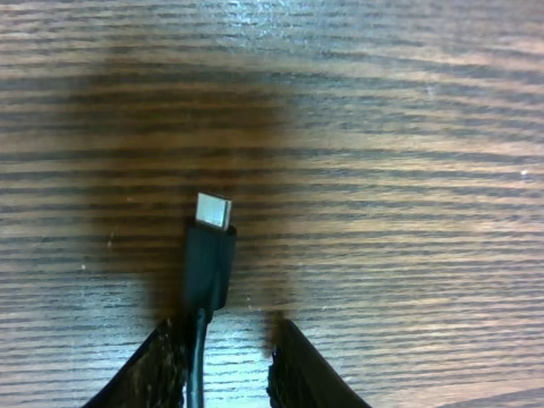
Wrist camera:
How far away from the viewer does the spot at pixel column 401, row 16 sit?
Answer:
3.3 in
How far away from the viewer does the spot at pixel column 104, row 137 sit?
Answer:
3.1 in
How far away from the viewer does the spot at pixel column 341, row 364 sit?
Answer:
4.2 in
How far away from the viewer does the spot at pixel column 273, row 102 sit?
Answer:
3.3 in
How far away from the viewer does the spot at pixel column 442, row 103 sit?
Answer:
3.6 in
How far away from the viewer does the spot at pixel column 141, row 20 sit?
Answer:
2.9 in
